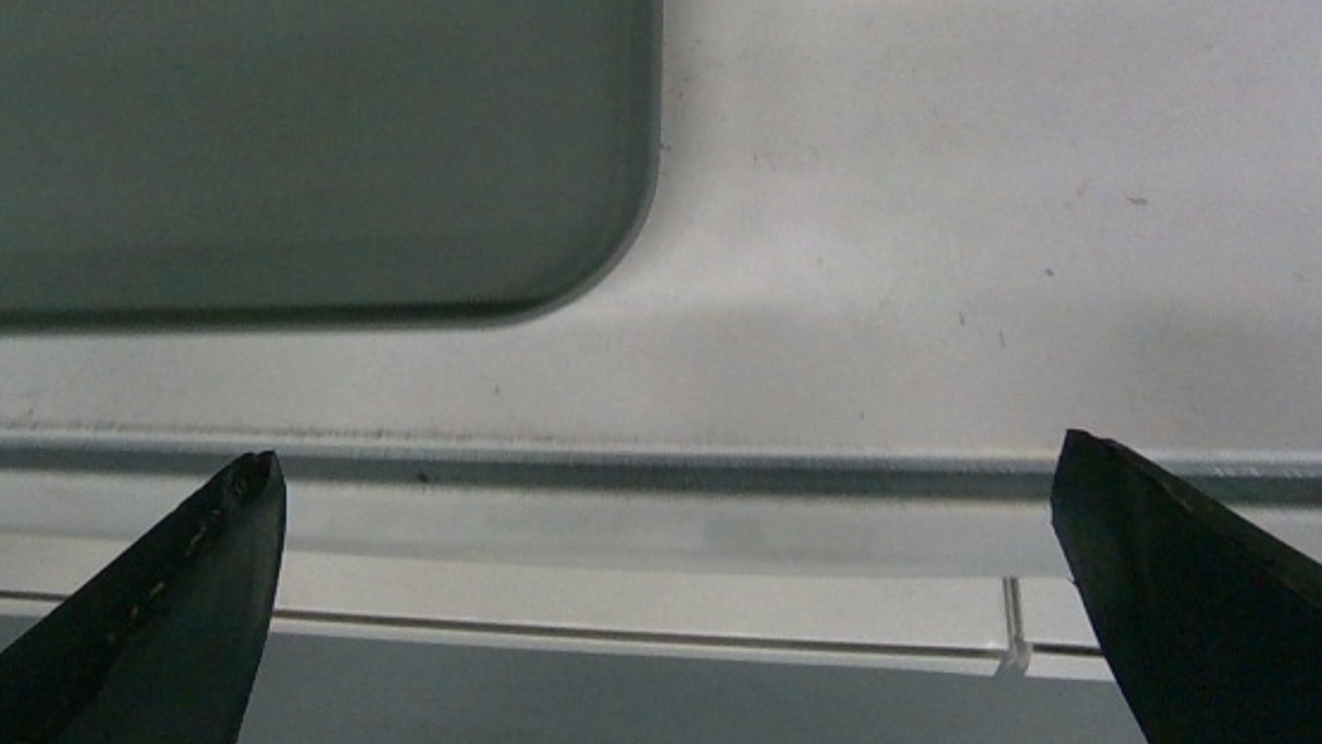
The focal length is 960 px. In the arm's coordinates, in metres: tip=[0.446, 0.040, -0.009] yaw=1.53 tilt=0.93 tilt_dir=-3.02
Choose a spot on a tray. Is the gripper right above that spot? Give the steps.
Tray: at (199, 5)
Going straight down, the gripper lands at: (714, 549)
Gap right in the picture ≈ -0.117 m
Gap up in the picture ≈ 0.124 m
Picture right, in the arm's axes = (cos(yaw), sin(yaw)) = (cos(1.53), sin(1.53)) = (0.041, 0.999)
Picture up, in the arm's axes = (-sin(yaw), cos(yaw)) = (-0.999, 0.041)
Move = gap right · picture right + gap up · picture up = -0.117 · (0.041, 0.999) + 0.124 · (-0.999, 0.041) = (-0.129, -0.112) m
New position = tip + move = (0.446, 0.040) + (-0.129, -0.112) = (0.317, -0.072) m
Length of the move = √((-0.129)² + (-0.112)²) = 0.171 m
Lined up (within 0.02 m)? 0.171 ≥ 0.02, so no
